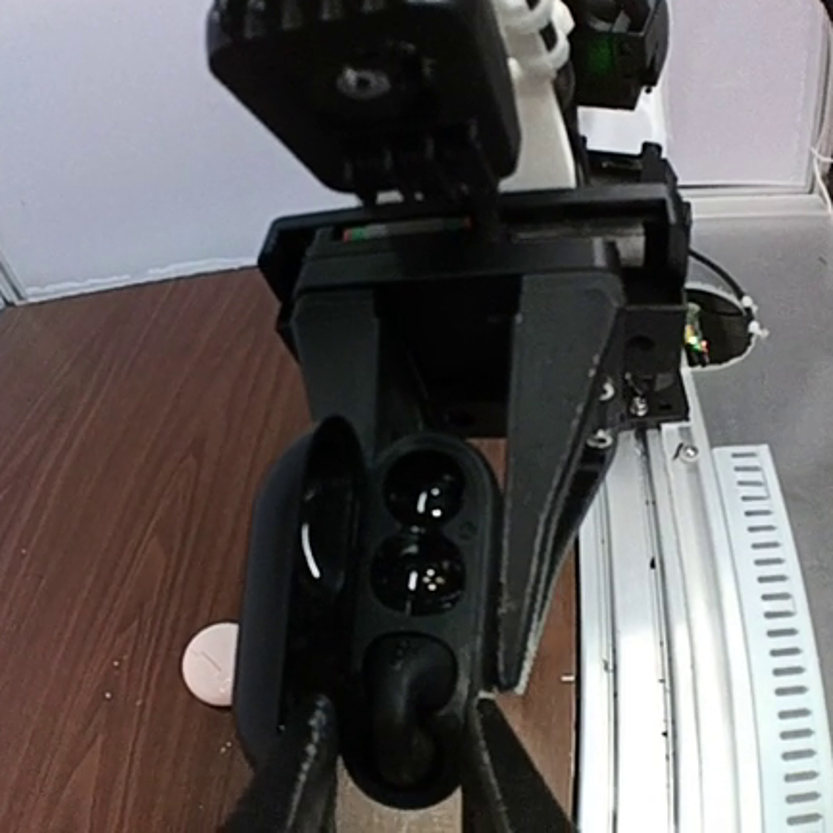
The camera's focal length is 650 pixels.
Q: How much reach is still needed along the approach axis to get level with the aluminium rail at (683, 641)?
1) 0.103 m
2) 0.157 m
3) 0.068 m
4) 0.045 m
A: 2
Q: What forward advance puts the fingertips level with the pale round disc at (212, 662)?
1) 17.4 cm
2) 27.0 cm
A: 1
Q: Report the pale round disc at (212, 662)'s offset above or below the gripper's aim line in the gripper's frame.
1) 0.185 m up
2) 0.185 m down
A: 2
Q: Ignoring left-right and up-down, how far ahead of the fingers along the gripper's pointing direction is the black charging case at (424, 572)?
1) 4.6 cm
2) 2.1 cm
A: 2
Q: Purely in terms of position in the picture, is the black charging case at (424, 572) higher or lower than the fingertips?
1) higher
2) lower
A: 1
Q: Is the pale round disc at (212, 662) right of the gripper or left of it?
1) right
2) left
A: 2
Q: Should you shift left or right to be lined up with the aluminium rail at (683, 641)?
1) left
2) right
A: 2
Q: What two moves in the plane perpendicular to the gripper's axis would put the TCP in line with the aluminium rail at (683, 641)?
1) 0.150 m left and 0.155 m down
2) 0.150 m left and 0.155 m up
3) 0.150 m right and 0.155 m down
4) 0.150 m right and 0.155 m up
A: 3
